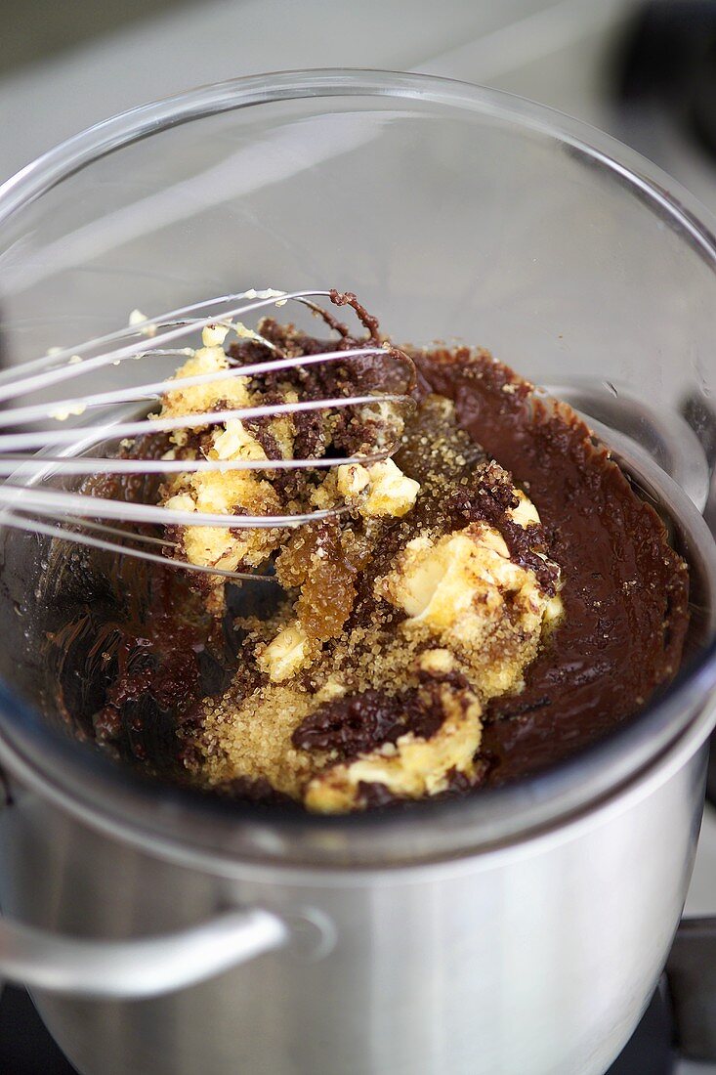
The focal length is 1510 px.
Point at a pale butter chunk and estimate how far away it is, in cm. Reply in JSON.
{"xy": [472, 602], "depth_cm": 36.2}
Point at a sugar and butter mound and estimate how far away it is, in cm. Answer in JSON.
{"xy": [355, 578], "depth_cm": 38.5}
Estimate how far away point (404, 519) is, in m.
0.398
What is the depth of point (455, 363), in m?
0.447
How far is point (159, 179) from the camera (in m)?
0.429
